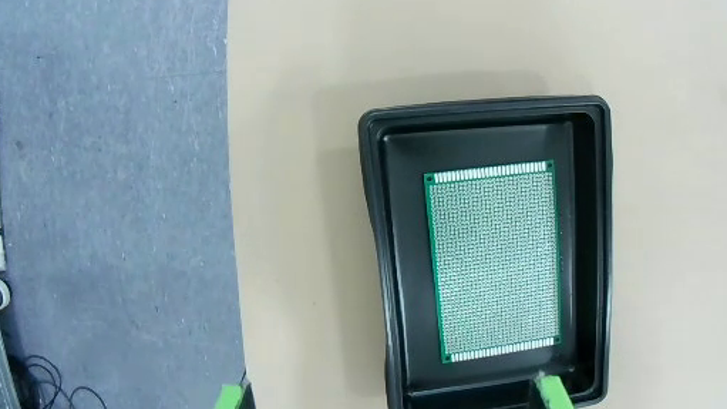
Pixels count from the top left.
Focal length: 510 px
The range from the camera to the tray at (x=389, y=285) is 27.4 centimetres.
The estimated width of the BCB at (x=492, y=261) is 8.1 centimetres.
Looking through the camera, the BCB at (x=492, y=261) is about 30.5 centimetres away.
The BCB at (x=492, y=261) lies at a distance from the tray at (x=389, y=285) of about 7.1 centimetres.
